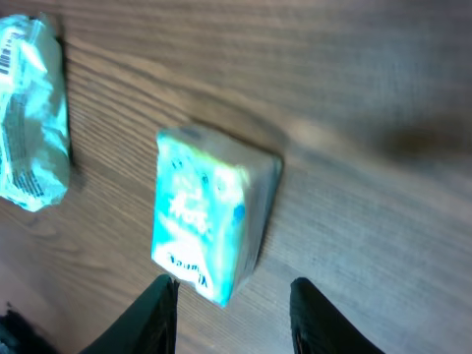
Moving a pointer rightward across the image, is the teal tissue pack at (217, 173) reached after the teal packet at (12, 48)? Answer: yes
Which side of the teal tissue pack is the midpoint between the teal packet at (12, 48) and the teal tissue pack, left or right? Answer: left
If you set aside whichever of the teal packet at (12, 48) and the teal tissue pack is farther from the camera, is the teal tissue pack what remains? Answer: yes
If the photo is trimmed a little at a time from the top, which of the teal packet at (12, 48) or the teal tissue pack gets cut off first? Answer: the teal packet
Pulled directly away from the camera, would the teal packet at (12, 48) lead the way ahead of the teal tissue pack? Answer: yes
